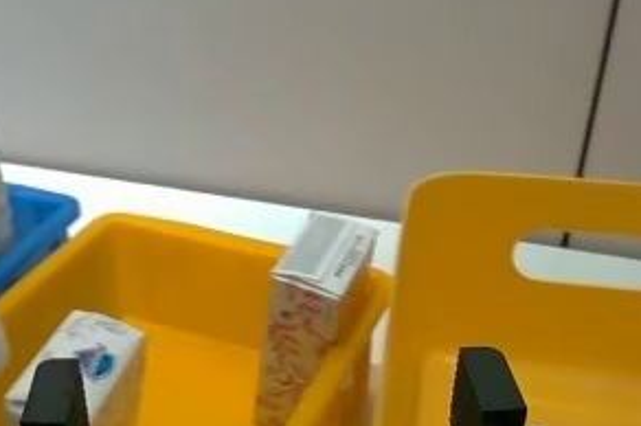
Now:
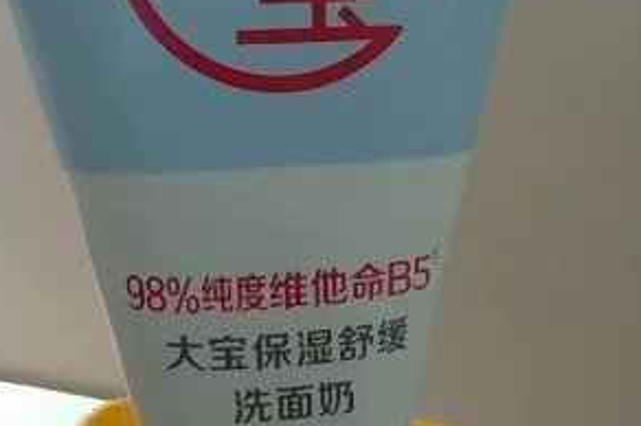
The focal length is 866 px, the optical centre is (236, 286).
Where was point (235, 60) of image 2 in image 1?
moved
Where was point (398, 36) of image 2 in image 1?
moved
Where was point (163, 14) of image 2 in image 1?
moved
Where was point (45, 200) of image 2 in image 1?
[362, 29]
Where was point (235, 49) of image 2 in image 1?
moved
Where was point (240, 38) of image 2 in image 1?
moved
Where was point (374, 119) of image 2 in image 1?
moved
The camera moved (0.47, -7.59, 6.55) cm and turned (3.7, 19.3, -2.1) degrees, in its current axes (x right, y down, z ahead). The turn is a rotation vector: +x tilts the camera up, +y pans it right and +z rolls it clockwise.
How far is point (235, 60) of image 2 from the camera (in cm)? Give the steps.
Match in image 1: it moved, so can't triangulate
Depth: about 8.6 cm
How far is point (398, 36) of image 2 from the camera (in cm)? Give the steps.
Match in image 1: it moved, so can't triangulate
Depth: about 8.6 cm
